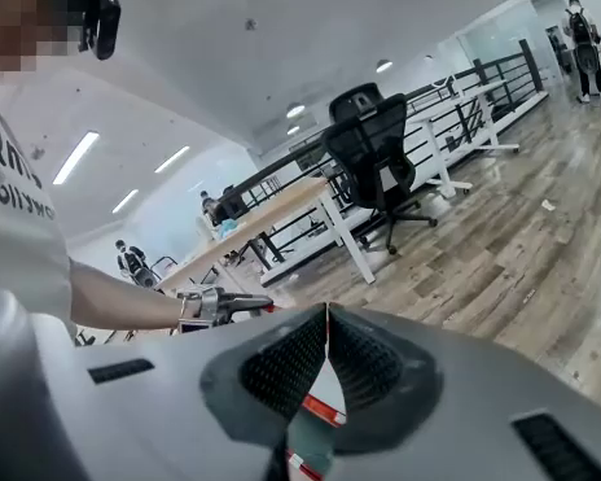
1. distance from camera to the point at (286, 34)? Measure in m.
2.53 m
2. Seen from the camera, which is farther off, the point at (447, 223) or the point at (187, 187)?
The point at (187, 187)
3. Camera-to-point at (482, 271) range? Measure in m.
0.77 m
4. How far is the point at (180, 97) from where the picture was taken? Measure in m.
1.61 m
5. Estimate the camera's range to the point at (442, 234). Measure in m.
1.17 m
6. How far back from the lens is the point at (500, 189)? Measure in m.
1.03 m
